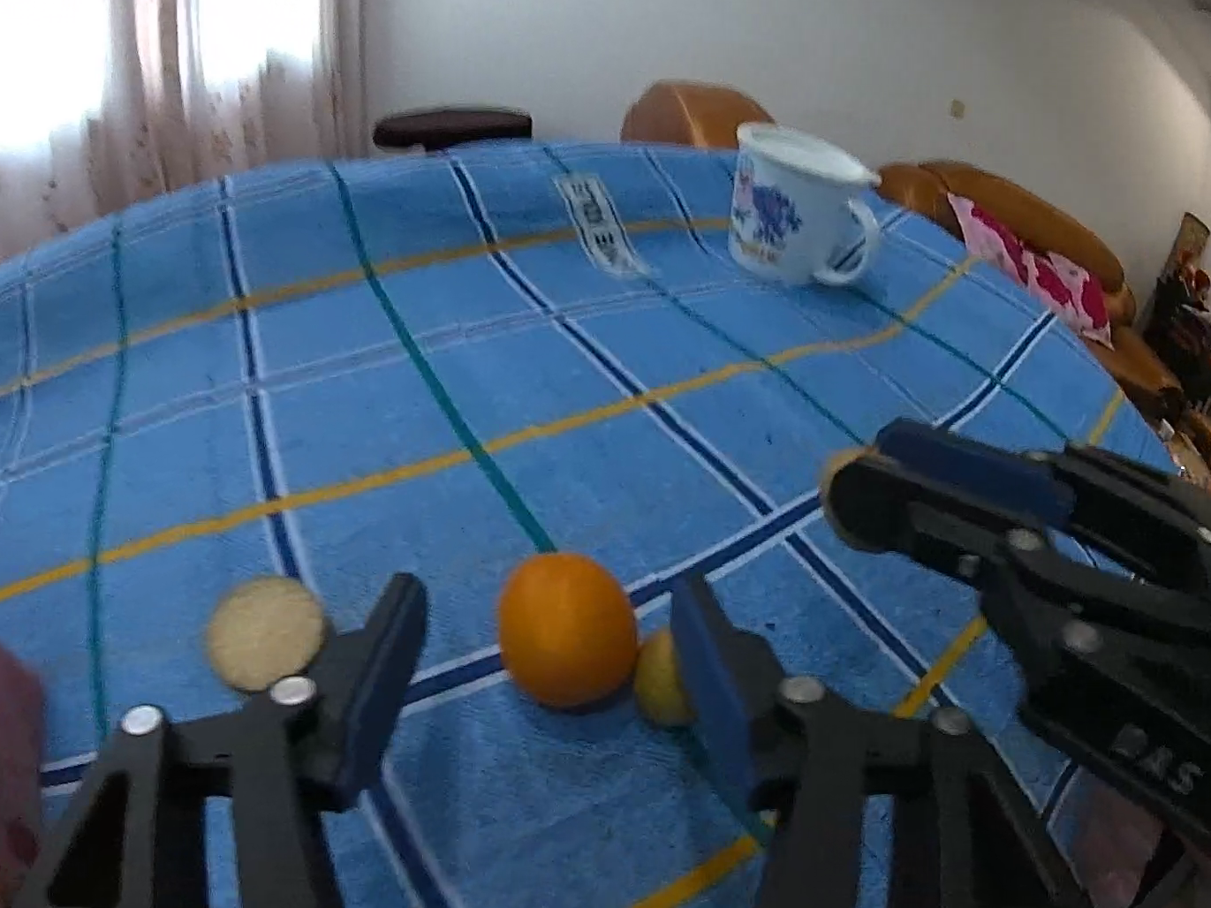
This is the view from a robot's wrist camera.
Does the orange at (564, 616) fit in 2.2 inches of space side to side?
Yes.
